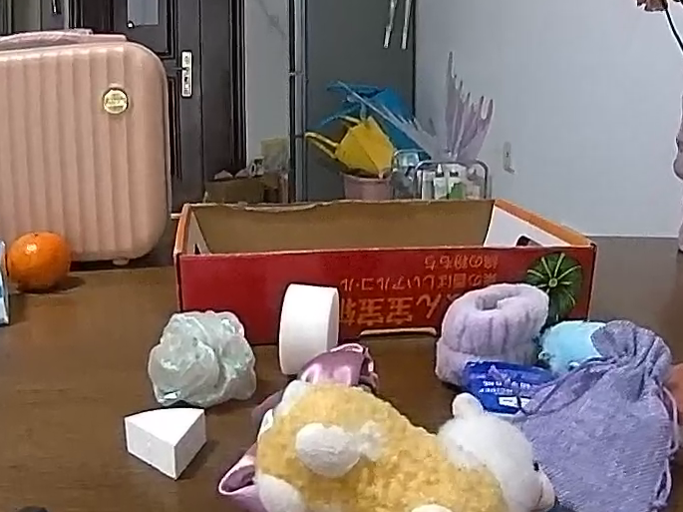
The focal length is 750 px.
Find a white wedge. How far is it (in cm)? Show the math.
Location: (165, 437)
Opposite edges: (126, 443), (205, 443)
Span in the image = 205 − 126 = 79 px
Real span ≈ 4.2 cm
Distance = focal length × real span ÷ span in the image = 750 × 4.2 ÷ 79 = 39.9 cm
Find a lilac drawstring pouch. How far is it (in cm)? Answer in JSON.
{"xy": [603, 432], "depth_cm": 32.8}
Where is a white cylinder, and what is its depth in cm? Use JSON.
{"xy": [308, 314], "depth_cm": 46.0}
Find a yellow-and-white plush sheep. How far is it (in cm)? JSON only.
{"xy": [394, 492], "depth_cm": 25.6}
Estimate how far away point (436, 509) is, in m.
0.246
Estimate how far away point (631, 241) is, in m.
0.889
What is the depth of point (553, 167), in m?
1.828
